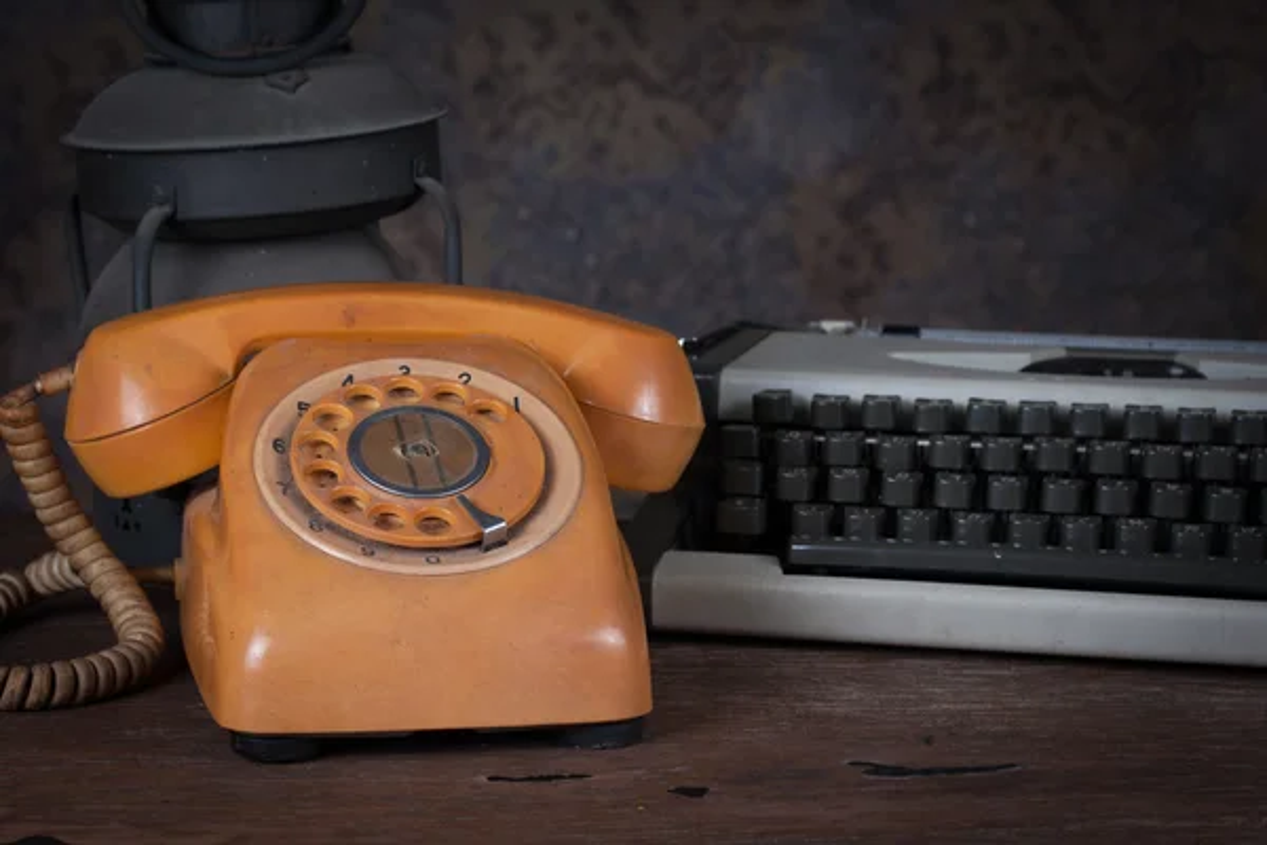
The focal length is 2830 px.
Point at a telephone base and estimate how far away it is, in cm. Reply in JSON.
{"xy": [317, 746], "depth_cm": 93.8}
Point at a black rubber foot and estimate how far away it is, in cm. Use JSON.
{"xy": [275, 748], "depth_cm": 93.0}
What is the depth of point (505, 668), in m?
0.917
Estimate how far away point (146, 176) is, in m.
1.099
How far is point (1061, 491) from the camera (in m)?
1.054
